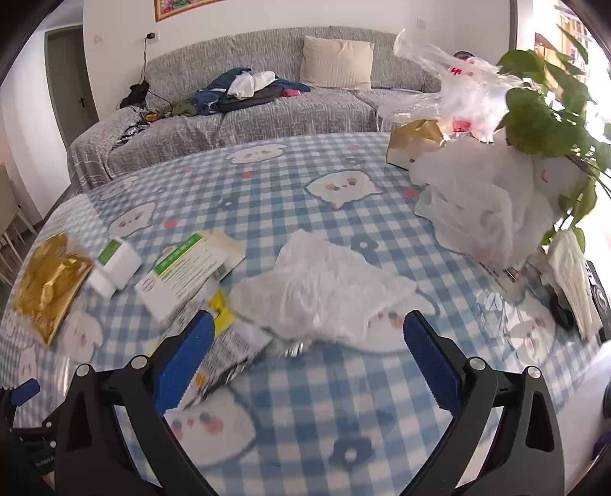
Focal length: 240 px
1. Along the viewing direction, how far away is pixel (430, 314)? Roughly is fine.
From the viewpoint of this photo, pixel (430, 314) is 8 inches away.
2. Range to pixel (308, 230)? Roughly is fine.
The distance from the camera to pixel (308, 230) is 11 inches.
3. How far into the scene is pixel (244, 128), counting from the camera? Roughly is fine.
The camera is separated from pixel (244, 128) by 33 inches.
